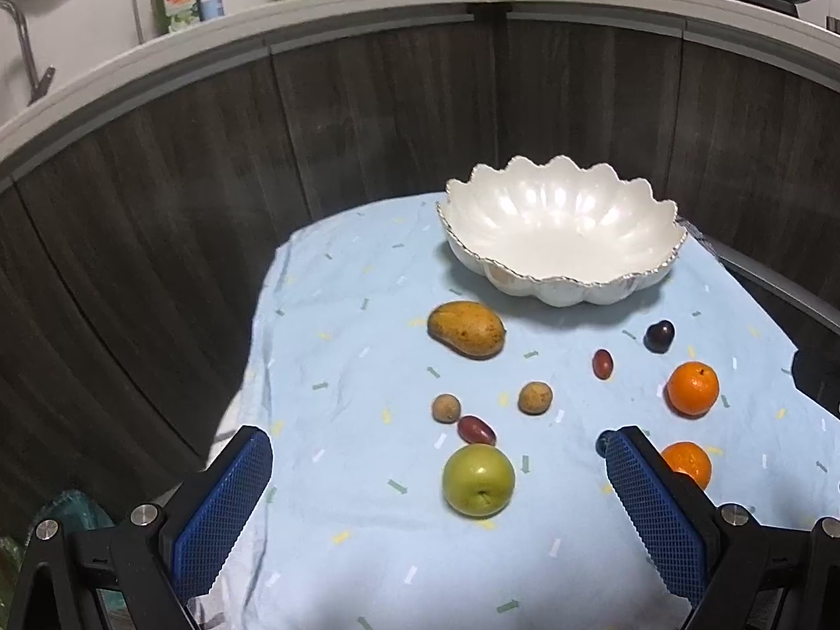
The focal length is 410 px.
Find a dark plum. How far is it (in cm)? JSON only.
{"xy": [660, 335], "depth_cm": 33.2}
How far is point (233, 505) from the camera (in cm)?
7.9
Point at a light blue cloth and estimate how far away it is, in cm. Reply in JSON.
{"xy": [377, 558], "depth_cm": 23.2}
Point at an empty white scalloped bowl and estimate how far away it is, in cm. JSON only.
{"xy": [560, 234], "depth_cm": 49.1}
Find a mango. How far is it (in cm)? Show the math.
Location: (467, 330)
Edges: (433, 310), (503, 345)
Size in pixels = √((503 - 433)² + (345 - 310)²) = 78 px
Real size ≈ 7.3 cm
Distance from the camera = focal length · real size / size in pixels = 410 · 7.3 / 78 = 38.4 cm
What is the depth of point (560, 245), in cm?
47.2
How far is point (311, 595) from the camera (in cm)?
20.9
